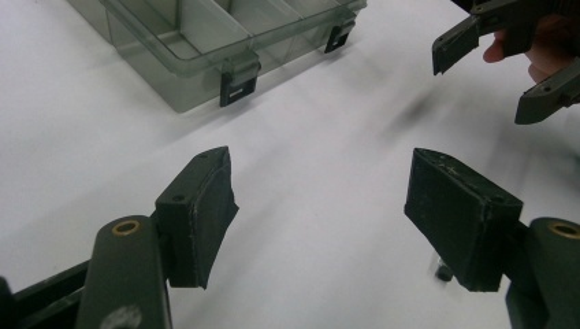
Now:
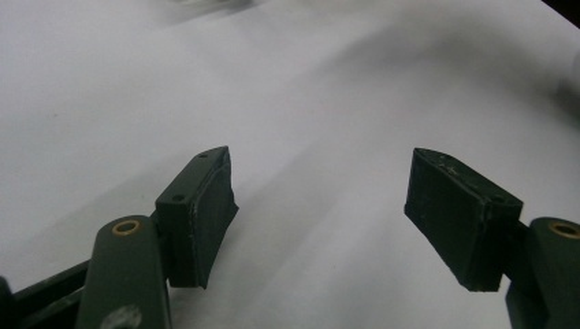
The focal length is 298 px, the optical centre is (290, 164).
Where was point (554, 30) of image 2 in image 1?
hidden
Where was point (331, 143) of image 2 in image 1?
[325, 260]
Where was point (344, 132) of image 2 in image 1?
[337, 245]
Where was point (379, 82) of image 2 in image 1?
[373, 180]
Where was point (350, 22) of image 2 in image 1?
[345, 113]
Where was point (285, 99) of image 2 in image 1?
[280, 214]
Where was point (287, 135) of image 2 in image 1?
[282, 257]
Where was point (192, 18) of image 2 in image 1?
[190, 131]
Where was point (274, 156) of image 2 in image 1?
[268, 285]
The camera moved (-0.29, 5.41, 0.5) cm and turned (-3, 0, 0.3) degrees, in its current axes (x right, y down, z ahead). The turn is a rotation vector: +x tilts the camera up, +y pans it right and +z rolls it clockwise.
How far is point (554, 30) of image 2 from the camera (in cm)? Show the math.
Match in image 1: hidden, so can't triangulate
Depth by eye ≈ 35.7 cm
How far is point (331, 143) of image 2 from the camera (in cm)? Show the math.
Match in image 1: (325, 260)
Lens distortion: small
Corrected for the turn = (325, 260) rotated by (3, 0, -0.3) degrees = (325, 243)
Disparity in y = 243 - 143 = 100 px
Pixels from centre = 243 - 164 = 79 px
Depth = (focal length × move down - pixels from centre × move ahead) / disparity = (298 × 5.41 - 79 × 0.5) / 100 = (1612.18 - 39.5) / 100 = 1572.68 / 100 = 15.7 cm
